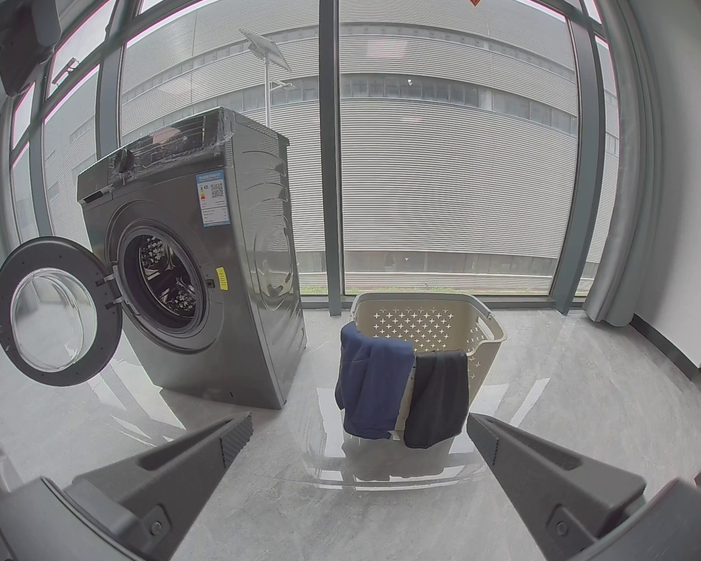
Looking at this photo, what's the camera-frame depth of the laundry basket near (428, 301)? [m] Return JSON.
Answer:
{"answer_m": 0.700}
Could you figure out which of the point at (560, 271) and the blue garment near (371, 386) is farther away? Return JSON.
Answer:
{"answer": "point at (560, 271)"}
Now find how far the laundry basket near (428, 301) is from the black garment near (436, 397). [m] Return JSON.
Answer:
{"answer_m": 0.312}
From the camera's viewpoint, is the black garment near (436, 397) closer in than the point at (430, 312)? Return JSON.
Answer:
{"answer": true}
